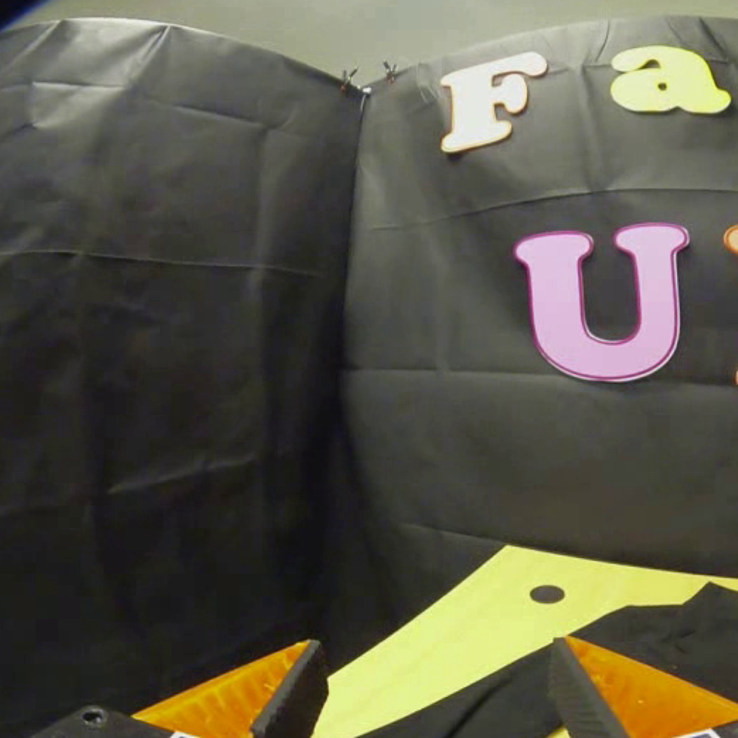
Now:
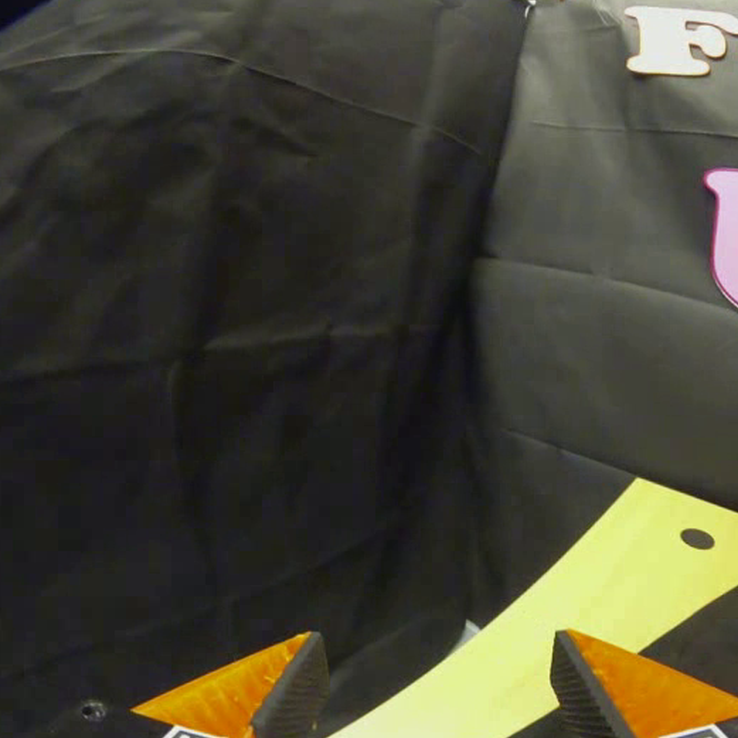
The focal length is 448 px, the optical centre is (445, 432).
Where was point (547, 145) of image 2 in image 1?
[385, 248]
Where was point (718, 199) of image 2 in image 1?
[529, 269]
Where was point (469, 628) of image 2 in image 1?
hidden
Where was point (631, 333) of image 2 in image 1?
[475, 417]
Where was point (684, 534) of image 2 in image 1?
[535, 592]
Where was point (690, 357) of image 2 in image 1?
[530, 429]
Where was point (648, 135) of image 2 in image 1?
[465, 218]
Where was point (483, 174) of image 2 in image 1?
[328, 295]
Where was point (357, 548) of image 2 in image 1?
[277, 636]
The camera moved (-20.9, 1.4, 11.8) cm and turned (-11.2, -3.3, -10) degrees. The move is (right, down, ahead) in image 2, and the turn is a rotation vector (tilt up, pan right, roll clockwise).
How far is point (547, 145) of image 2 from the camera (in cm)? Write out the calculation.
In image 1: (385, 248)
Lens distortion: too large to triangulate
Depth ≈ 74.0 cm
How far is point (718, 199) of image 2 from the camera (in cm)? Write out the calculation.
In image 1: (529, 269)
Lens distortion: too large to triangulate
Depth ≈ 58.9 cm
